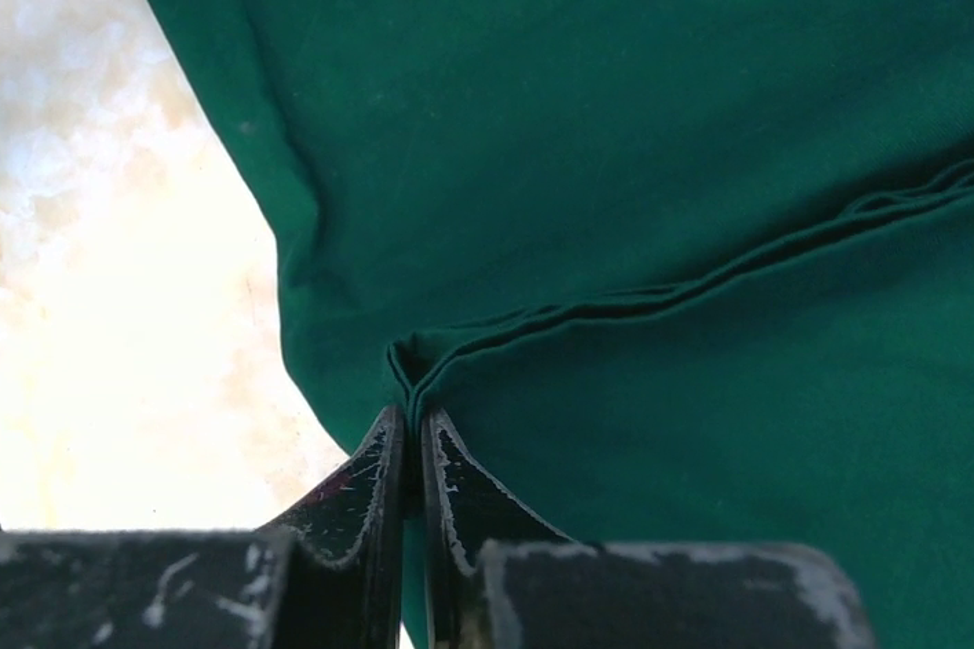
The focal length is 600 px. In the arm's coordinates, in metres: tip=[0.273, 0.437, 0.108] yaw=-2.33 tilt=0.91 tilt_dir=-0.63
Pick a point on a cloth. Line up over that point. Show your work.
Cloth: at (426, 365)
Spot straight below the gripper: (452, 396)
Error right in the image ≈ -0.003 m
Error up in the image ≈ 0.012 m
Image right, in the arm's axes = (cos(yaw), sin(yaw)) = (cos(-2.33), sin(-2.33)) = (-0.688, -0.725)
Image up, in the arm's axes = (-sin(yaw), cos(yaw)) = (0.725, -0.688)
Move = error right × image right + error up × image up = -0.003 × (-0.688, -0.725) + 0.012 × (0.725, -0.688) = (0.011, -0.006) m
New position = tip + move = (0.273, 0.437) + (0.011, -0.006) = (0.284, 0.431) m
Length of the move = √(0.011² + (-0.006)²) = 0.013 m
Already lined up (within 0.02 m)? 0.013 < 0.02, so yes
